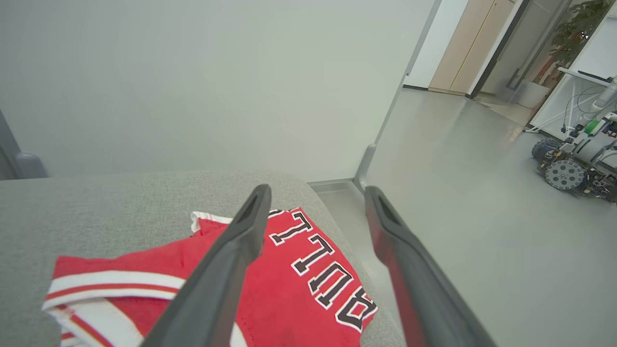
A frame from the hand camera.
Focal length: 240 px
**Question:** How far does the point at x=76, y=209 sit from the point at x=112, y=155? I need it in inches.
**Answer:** Around 15 in, point to point.

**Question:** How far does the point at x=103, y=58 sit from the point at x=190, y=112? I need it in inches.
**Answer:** Around 7 in, point to point.

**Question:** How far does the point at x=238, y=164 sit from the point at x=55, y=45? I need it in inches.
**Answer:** Around 18 in, point to point.

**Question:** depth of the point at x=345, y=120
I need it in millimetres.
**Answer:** Approximately 773 mm.

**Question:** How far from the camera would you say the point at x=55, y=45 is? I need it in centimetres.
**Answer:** Roughly 41 cm.

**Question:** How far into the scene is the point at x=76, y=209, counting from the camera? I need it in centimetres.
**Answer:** Depth: 26 cm.

